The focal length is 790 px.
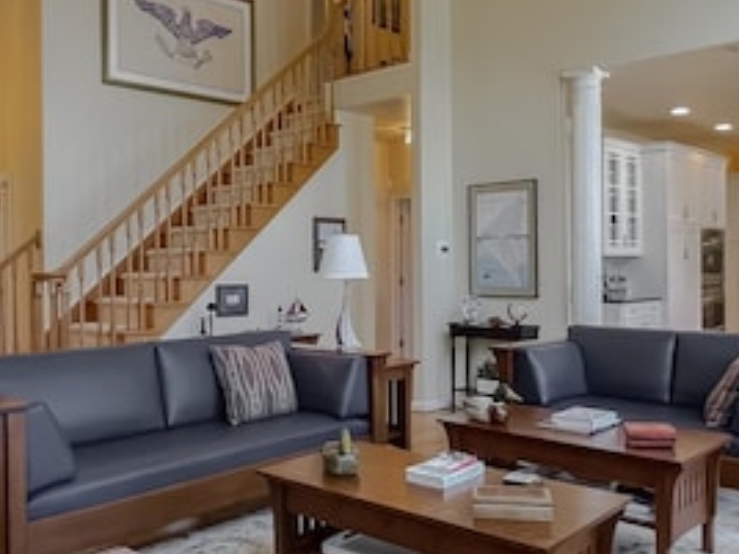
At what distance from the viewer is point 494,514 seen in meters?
2.34

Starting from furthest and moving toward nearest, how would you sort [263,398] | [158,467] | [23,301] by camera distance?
[23,301] → [263,398] → [158,467]

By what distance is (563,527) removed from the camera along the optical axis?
2244 millimetres

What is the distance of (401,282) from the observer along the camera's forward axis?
27.4 ft

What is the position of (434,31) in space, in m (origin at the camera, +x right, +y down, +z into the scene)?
(0.56, -2.08, 6.58)

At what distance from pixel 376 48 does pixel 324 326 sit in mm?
2784

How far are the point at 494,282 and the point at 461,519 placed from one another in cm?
432

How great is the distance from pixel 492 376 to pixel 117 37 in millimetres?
4149

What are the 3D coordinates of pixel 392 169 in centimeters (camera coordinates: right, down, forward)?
(27, -119, 864)

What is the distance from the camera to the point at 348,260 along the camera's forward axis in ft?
15.8

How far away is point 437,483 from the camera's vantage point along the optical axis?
2.65 metres

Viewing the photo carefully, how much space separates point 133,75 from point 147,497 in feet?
14.7

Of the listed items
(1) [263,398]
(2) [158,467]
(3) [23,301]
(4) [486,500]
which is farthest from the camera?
(3) [23,301]

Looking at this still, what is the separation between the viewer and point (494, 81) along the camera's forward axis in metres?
6.45

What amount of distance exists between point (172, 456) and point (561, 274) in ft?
12.3

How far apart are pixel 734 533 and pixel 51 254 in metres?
5.11

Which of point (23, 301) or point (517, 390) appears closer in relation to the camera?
point (517, 390)

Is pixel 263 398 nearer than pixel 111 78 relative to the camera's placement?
Yes

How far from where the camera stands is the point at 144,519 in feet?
10.5

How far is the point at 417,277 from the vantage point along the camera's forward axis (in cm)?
661

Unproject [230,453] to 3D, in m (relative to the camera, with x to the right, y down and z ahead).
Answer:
(-0.60, 0.77, 3.46)

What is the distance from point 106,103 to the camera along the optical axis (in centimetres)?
651

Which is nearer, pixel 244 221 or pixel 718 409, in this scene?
pixel 718 409
